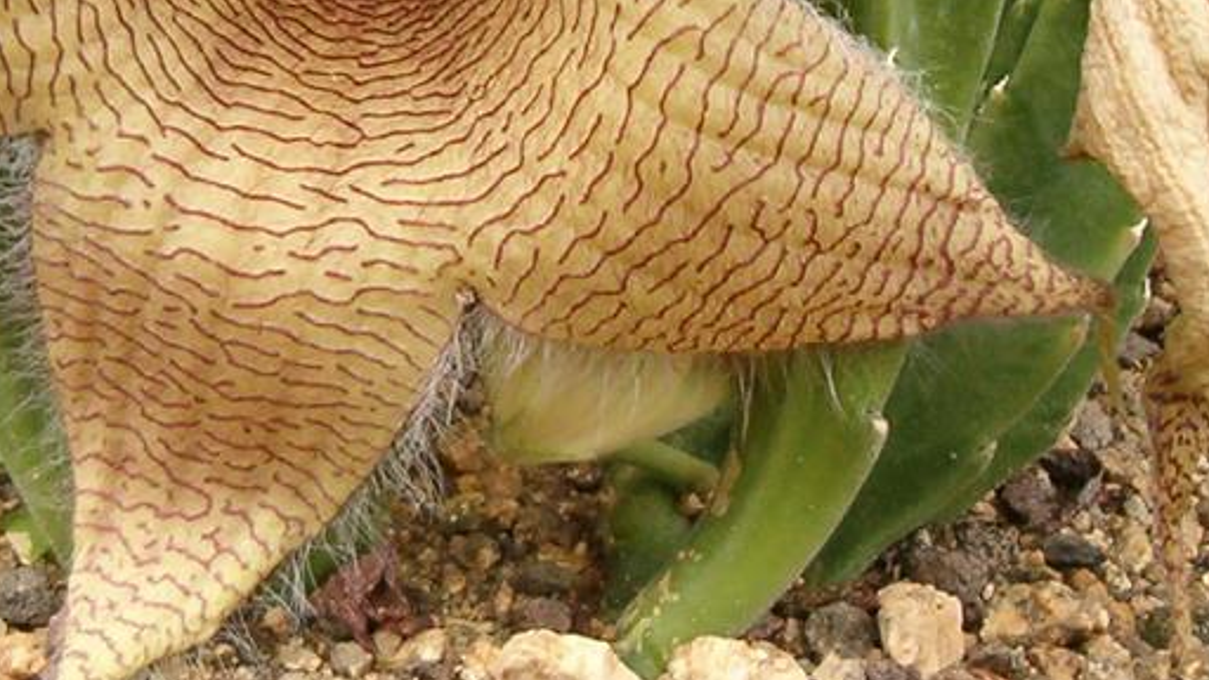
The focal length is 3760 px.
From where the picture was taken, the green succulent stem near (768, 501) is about 56 centimeters away.
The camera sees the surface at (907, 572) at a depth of 61 centimeters.
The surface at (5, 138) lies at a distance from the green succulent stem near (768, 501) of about 13 centimeters.
